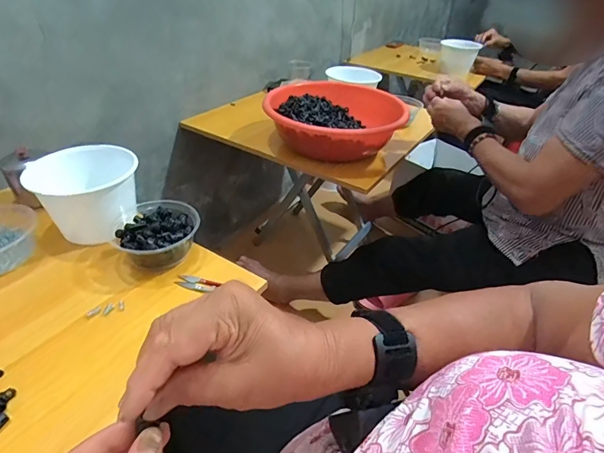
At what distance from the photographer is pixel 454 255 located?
0.938 metres

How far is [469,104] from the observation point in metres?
0.966

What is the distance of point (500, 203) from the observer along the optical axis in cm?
86.0

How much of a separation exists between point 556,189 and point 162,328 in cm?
71.5

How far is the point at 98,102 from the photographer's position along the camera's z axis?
33.69 inches

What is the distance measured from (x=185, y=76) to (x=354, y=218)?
0.907 meters

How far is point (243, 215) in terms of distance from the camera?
148.9 centimetres

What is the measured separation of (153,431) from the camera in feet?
0.749

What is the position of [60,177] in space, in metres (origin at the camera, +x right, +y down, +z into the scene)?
(-0.382, -0.077, 0.603)

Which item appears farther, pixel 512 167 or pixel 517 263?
pixel 517 263

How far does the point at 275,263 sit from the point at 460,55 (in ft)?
3.817

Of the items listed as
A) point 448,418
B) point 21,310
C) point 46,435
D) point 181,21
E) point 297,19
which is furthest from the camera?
point 297,19

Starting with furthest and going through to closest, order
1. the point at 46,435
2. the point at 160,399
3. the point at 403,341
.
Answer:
the point at 46,435 → the point at 403,341 → the point at 160,399

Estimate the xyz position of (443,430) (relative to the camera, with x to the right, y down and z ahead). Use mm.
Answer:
(76, 109, 204)

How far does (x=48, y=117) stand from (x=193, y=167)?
1.591 feet

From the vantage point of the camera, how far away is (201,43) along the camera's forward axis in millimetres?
1041

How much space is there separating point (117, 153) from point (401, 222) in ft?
3.836

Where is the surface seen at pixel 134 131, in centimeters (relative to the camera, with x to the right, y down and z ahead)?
(-41.6, -23.5, 94.7)

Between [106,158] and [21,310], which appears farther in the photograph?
[106,158]

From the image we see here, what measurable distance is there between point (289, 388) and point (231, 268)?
0.389 meters

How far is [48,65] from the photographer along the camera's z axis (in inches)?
29.50

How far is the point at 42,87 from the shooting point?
29.65 inches

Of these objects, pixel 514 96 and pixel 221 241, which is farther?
pixel 514 96
